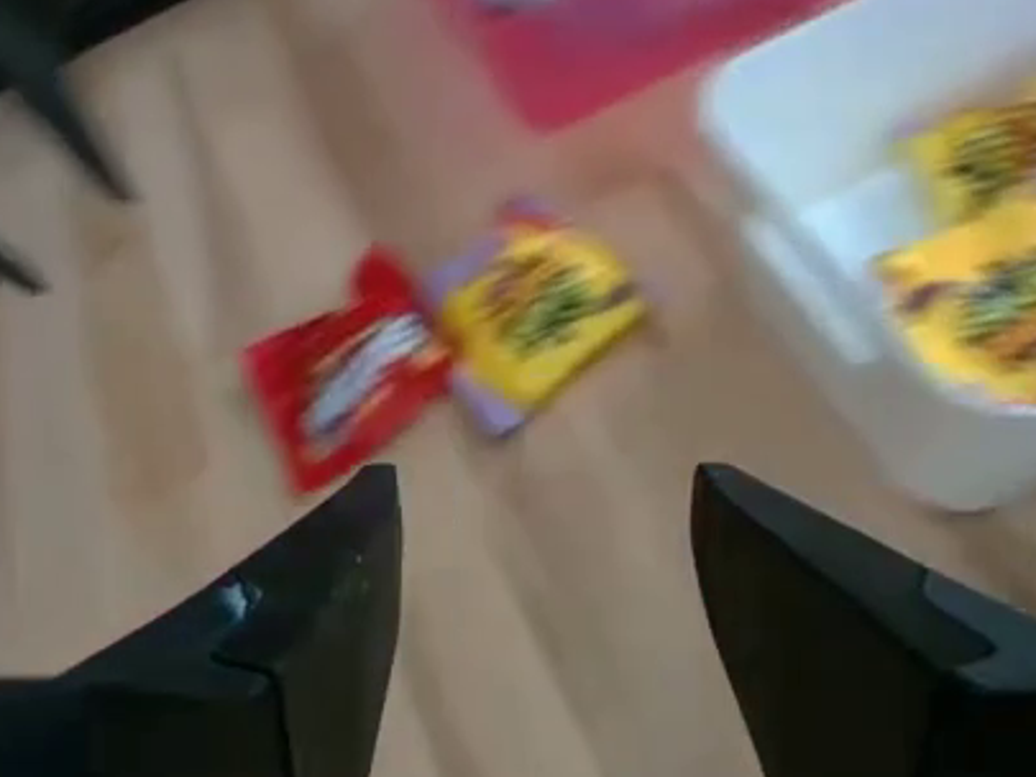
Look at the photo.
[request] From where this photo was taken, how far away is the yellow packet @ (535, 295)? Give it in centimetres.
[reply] Estimated at 30.5cm.
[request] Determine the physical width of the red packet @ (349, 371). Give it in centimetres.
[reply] Around 7.3cm, I'd say.
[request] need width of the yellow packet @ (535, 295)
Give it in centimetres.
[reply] It's about 6.8cm across.
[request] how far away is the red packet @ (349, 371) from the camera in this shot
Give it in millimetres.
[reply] Roughly 307mm from the viewpoint.
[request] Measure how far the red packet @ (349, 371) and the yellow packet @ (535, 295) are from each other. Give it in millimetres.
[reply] They're about 74mm apart.
